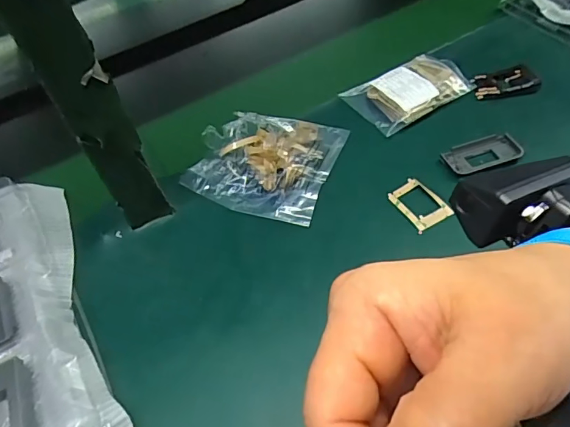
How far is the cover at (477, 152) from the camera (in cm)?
46.1
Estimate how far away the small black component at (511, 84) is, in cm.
52.6
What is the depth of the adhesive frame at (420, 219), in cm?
43.1
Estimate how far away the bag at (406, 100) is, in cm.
52.7
